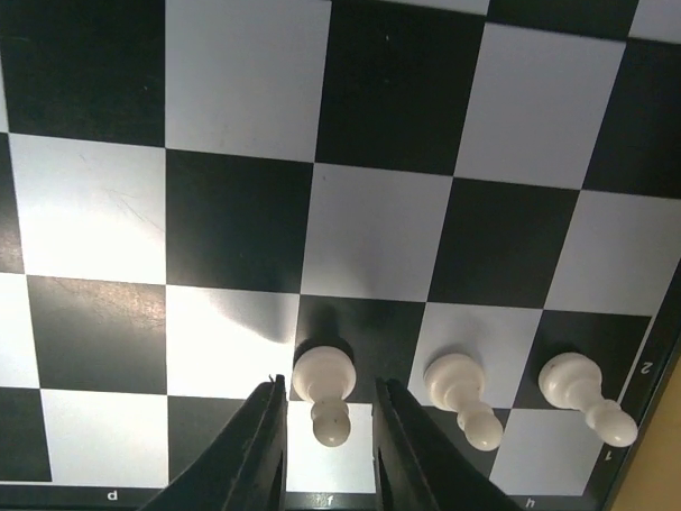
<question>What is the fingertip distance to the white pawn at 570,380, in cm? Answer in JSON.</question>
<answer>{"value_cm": 6.5}</answer>
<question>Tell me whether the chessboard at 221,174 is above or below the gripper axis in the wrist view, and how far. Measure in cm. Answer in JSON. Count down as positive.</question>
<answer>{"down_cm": -4.5}</answer>
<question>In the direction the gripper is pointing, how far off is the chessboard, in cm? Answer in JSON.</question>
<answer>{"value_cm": 2.0}</answer>
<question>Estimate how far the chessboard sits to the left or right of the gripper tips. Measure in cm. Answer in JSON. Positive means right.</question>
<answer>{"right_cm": -2.4}</answer>
